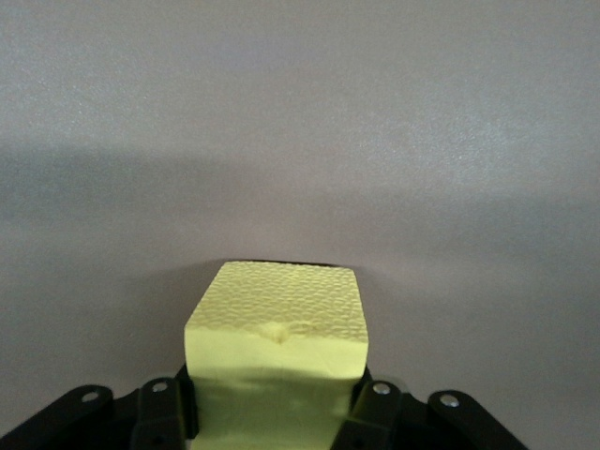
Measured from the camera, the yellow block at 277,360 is 11.6 cm away.
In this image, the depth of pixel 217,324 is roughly 11.8 cm.
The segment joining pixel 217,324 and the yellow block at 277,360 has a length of 2.2 cm.
